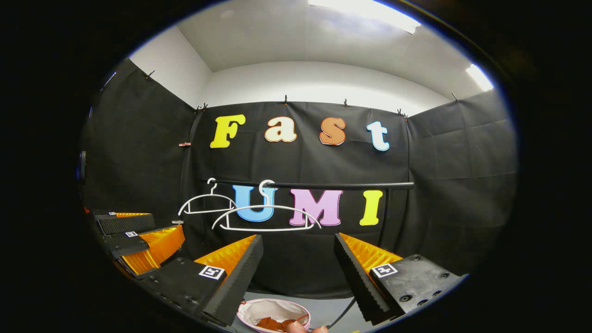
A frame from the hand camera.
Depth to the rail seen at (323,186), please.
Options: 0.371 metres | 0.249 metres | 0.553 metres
0.371 metres
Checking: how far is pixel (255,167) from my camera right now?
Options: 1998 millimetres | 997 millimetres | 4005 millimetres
997 millimetres
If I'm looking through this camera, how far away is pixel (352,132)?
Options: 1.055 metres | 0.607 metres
1.055 metres
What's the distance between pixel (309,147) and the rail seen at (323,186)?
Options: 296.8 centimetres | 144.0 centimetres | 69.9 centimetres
69.9 centimetres
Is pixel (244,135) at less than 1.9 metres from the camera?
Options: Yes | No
Yes
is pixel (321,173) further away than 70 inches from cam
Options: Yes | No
No
